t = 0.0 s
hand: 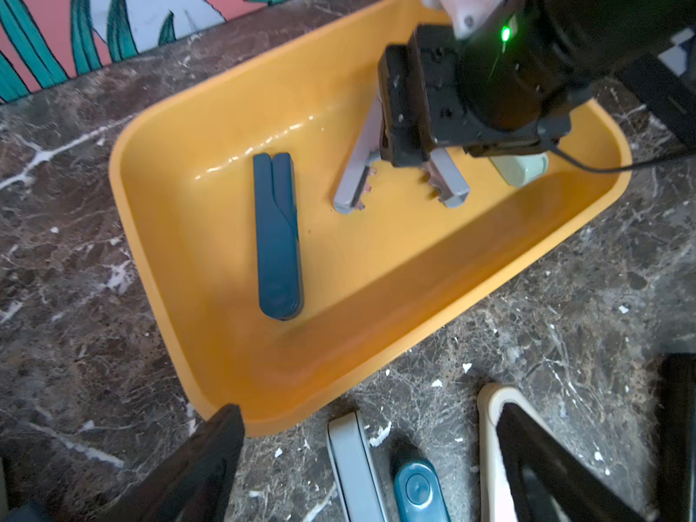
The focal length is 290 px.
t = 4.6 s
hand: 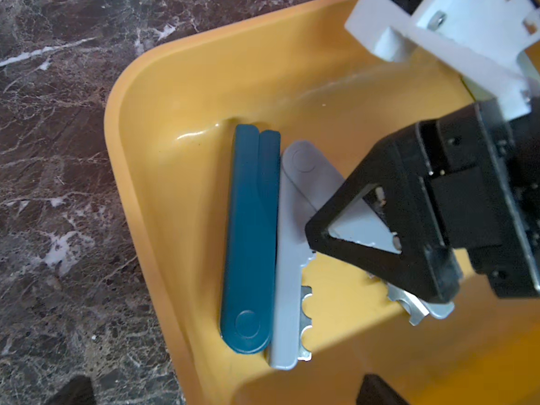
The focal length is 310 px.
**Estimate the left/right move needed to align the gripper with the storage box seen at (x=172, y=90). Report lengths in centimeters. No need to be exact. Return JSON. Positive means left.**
{"left_cm": 3}

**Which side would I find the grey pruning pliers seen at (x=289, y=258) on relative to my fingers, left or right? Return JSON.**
{"answer": "right"}

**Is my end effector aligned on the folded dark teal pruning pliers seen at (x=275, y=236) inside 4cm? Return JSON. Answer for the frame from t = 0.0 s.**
{"answer": false}

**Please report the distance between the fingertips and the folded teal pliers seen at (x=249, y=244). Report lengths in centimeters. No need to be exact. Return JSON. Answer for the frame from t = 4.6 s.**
{"answer_cm": 11}

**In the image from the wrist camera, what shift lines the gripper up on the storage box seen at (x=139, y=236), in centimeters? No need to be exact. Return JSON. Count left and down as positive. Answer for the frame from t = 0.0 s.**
{"left_cm": 15, "down_cm": -1}

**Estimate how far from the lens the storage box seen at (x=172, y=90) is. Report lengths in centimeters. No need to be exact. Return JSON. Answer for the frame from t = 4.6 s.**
{"answer_cm": 20}

